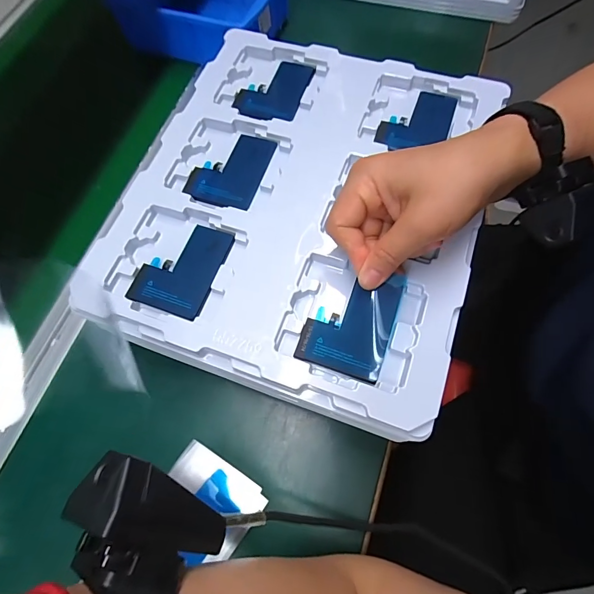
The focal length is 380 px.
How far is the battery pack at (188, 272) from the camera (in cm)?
29.5
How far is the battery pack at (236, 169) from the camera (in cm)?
32.8
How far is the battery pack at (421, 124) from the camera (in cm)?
33.9
